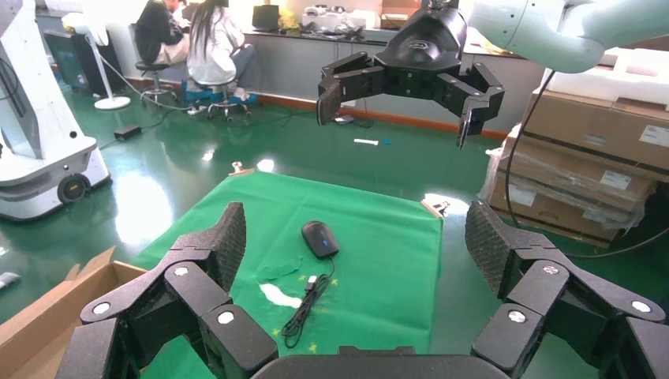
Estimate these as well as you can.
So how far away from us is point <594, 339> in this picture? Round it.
Estimated at 10 centimetres.
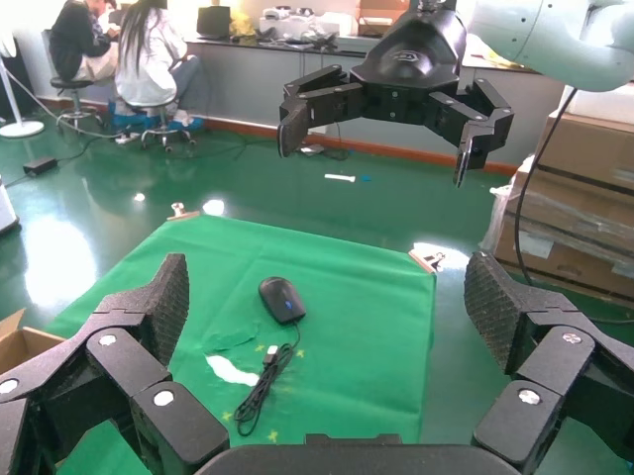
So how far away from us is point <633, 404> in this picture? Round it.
Estimated at 10 centimetres.
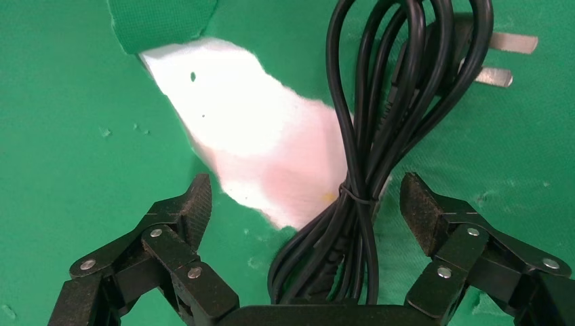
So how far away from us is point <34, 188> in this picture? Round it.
Estimated at 26 centimetres.
